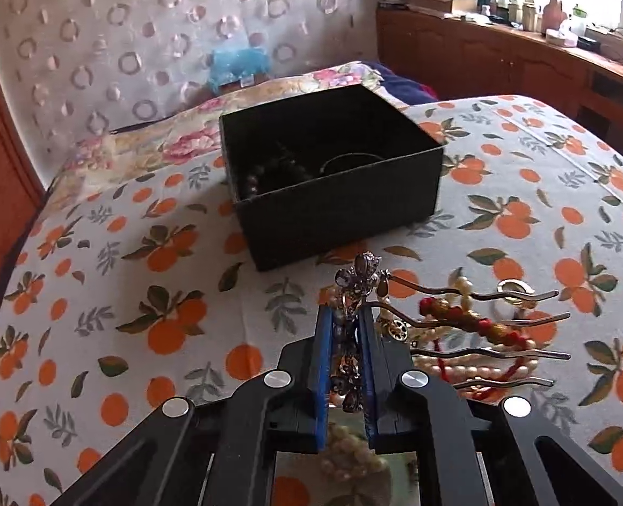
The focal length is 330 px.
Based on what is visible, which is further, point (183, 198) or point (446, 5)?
point (446, 5)

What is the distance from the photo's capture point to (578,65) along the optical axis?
766mm

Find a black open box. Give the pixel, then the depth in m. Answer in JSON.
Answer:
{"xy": [341, 196], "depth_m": 0.181}

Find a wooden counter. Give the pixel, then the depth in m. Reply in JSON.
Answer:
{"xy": [534, 56], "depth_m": 0.935}

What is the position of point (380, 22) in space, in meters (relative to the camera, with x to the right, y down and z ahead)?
(0.422, -1.523, 1.769)

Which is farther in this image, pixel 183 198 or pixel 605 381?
pixel 183 198

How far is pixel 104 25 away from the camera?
49.37 inches

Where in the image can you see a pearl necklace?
[459, 372]

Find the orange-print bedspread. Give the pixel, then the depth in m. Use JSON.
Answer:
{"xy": [588, 201], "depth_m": 0.208}

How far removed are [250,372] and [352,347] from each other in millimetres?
74

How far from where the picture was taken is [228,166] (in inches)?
7.65

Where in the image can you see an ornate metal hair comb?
[475,324]

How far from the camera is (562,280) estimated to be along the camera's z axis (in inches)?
6.55

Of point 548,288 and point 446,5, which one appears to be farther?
point 446,5

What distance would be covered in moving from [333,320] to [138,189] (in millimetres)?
272

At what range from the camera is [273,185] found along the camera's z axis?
0.854ft

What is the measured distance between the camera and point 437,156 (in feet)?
0.59

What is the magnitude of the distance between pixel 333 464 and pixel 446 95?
187.9cm

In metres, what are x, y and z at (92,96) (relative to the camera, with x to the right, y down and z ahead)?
(-1.344, -0.890, 1.493)

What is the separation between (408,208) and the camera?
0.672ft

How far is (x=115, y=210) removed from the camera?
282 millimetres

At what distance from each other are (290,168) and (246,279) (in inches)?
4.15
